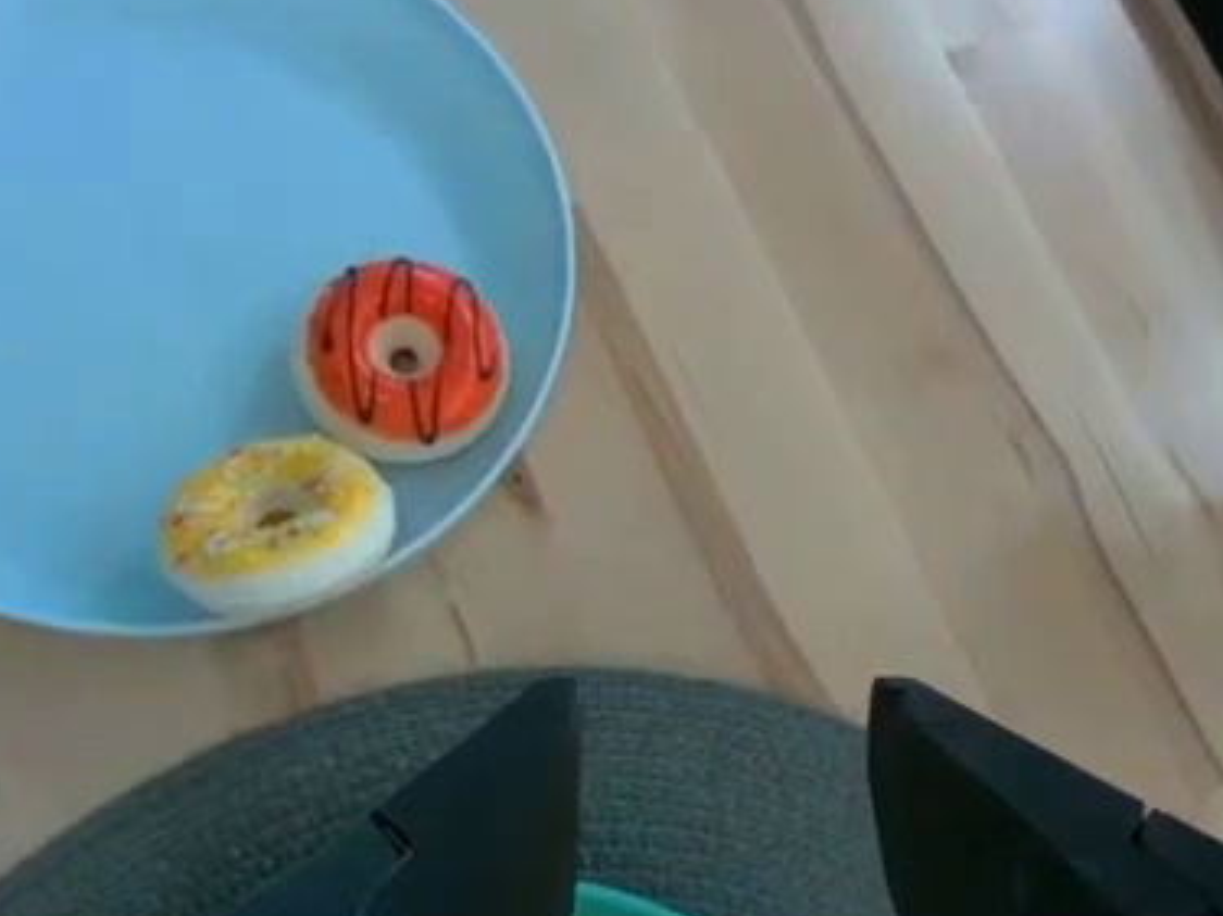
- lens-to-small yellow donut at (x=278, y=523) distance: 22 centimeters
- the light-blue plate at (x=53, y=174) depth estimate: 26 centimeters
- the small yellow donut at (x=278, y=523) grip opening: 5 centimeters
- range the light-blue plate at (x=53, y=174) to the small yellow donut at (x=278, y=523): 12 centimeters
